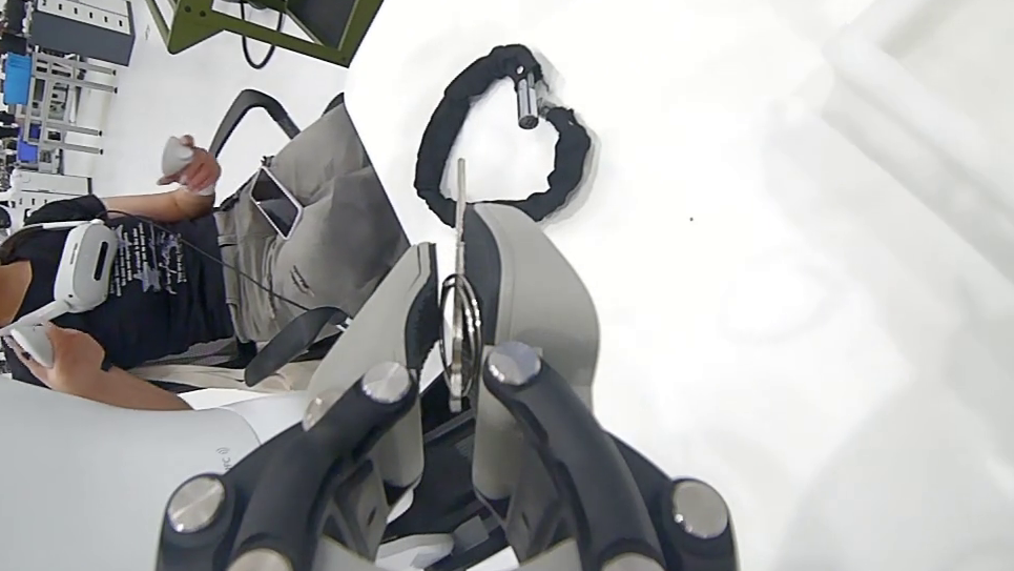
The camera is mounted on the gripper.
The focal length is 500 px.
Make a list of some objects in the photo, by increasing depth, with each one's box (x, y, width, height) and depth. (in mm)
black office chair: [133, 89, 212, 304], 827 mm
smartphone: [250, 166, 53, 73], 968 mm

